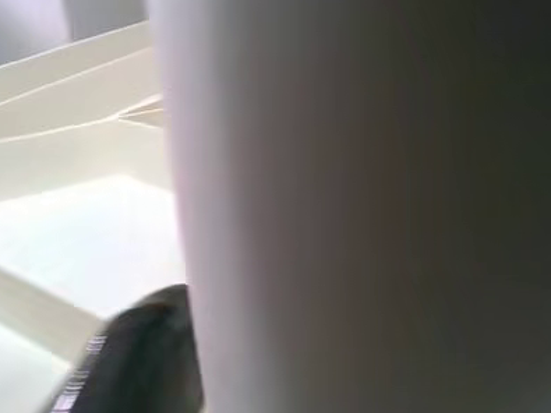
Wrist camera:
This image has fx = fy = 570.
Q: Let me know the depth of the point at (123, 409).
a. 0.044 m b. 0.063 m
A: b
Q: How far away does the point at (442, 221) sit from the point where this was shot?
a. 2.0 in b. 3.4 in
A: a
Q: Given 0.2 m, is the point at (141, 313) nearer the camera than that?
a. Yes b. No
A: a
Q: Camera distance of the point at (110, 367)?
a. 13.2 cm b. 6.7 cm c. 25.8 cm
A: b
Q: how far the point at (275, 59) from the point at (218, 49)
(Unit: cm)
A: 0.6 cm
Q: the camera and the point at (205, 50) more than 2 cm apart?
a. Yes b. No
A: a
